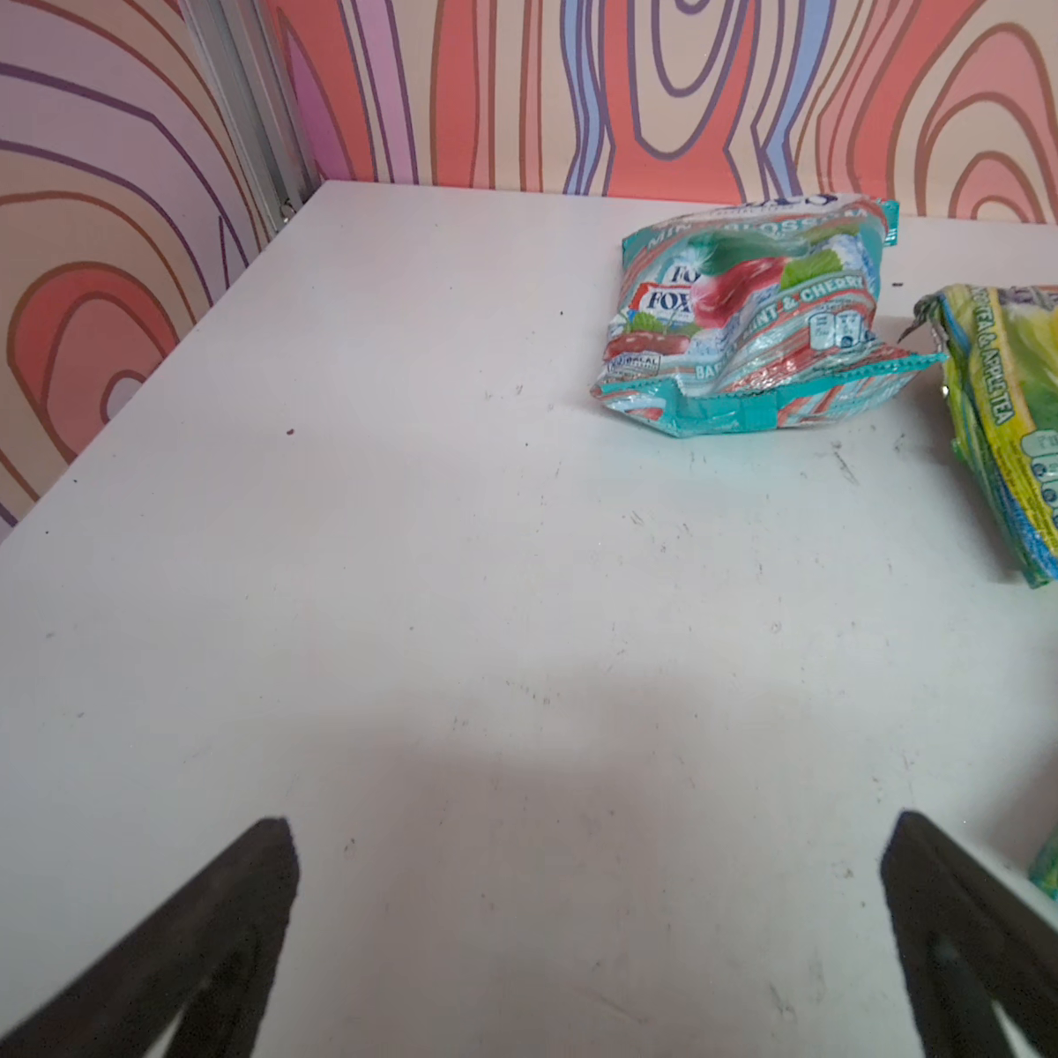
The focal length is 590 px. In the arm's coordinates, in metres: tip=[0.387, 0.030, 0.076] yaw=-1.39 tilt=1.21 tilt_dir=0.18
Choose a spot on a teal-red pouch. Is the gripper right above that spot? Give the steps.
Teal-red pouch: pixel (742, 319)
Spot straight below the gripper: (573, 944)
Offset right in the image ≈ 0.066 m
Offset up in the image ≈ 0.183 m
Image right, in the arm's axes = (cos(yaw), sin(yaw)) = (cos(-1.39), sin(-1.39)) = (0.180, -0.984)
Image up, in the arm's axes = (-sin(yaw), cos(yaw)) = (0.984, 0.180)
Move = offset right × image right + offset up × image up = 0.066 × (0.180, -0.984) + 0.183 × (0.984, 0.180) = (0.192, -0.032) m
Goal = tip + move = (0.387, 0.030) + (0.192, -0.032) = (0.579, -0.002) m
Distance to move = √(0.192² + (-0.032)²) = 0.195 m
Lined up (within 0.02 m)? 0.195 ≥ 0.02, so no
